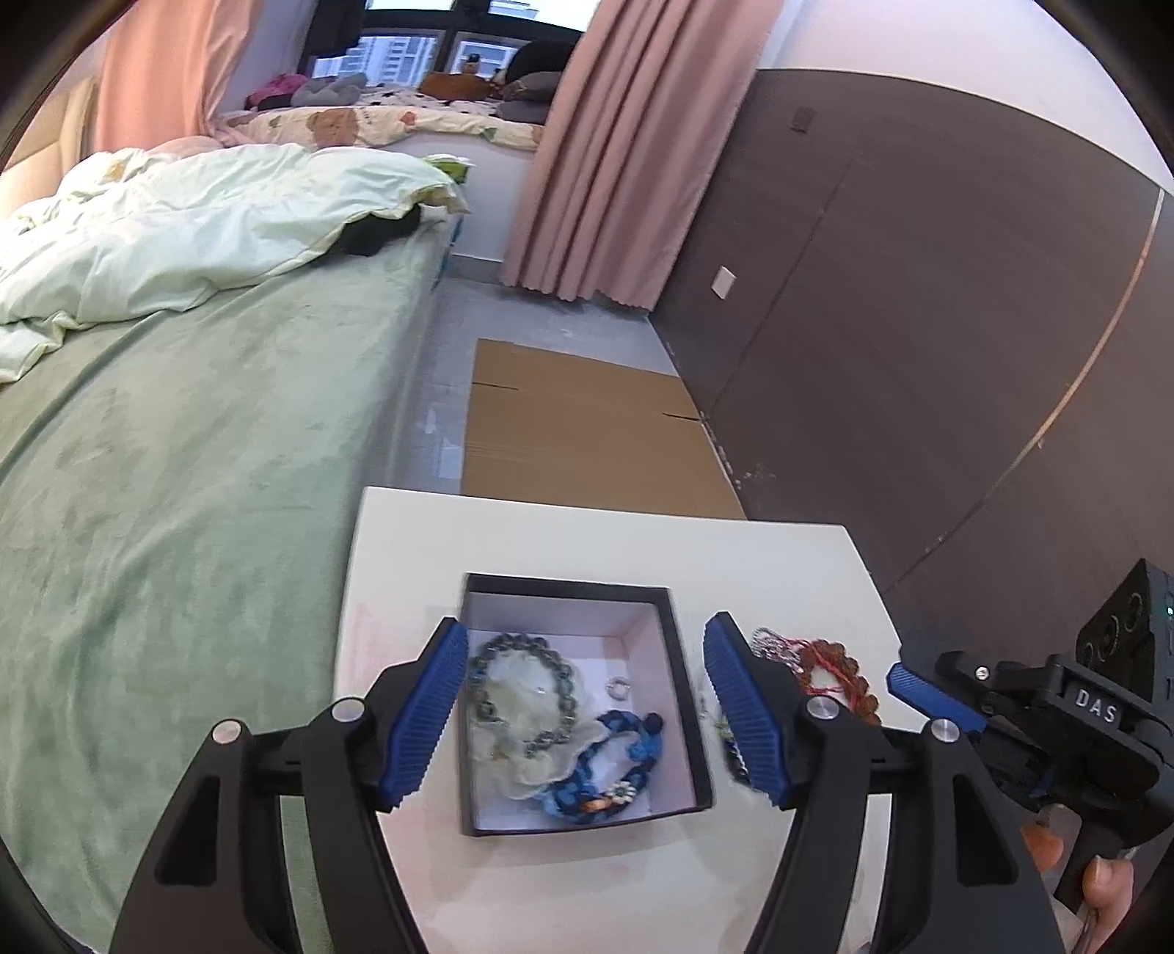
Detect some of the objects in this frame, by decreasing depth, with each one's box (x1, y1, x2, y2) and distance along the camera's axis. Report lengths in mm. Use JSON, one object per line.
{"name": "brown cardboard sheet", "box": [462, 340, 744, 520], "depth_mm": 1109}
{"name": "red string bracelet", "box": [751, 627, 880, 726], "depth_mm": 286}
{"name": "black open box", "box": [457, 574, 713, 837], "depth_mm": 266}
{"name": "dark bead bracelet", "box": [467, 633, 578, 758], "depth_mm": 203}
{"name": "blue scrunchie", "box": [535, 710, 663, 825], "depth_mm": 178}

